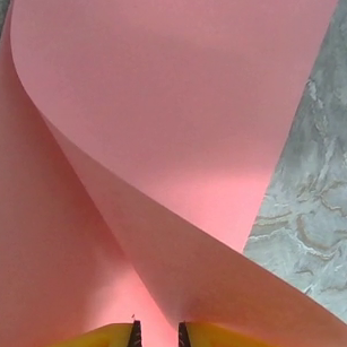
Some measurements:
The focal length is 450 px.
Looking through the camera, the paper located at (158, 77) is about 9.6 cm away.
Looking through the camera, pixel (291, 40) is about 12.6 cm away.
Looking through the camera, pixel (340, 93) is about 15.7 cm away.
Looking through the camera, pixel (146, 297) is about 11.8 cm away.
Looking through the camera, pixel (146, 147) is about 10.0 cm away.
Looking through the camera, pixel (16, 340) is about 9.2 cm away.
